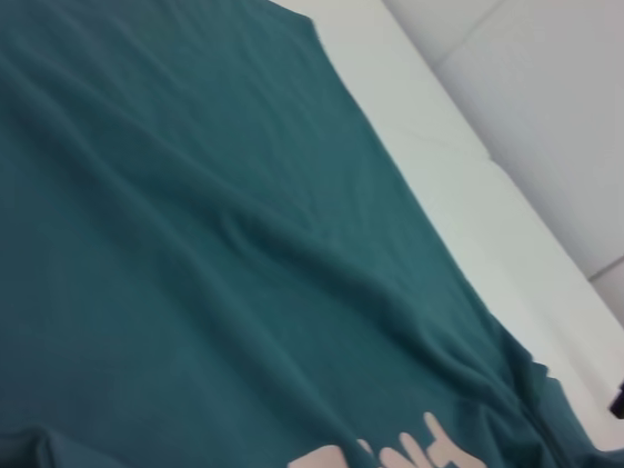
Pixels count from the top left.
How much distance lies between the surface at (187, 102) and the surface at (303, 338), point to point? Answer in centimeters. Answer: Approx. 17.2 centimeters.
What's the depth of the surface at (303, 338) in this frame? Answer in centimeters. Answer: Approx. 34.7 centimeters.
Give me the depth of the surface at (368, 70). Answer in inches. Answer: Approx. 29.8 inches.
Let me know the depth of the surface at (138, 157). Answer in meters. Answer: Approx. 0.341 meters.
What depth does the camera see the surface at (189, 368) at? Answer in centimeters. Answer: Approx. 27.6 centimeters.
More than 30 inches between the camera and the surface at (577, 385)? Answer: No.
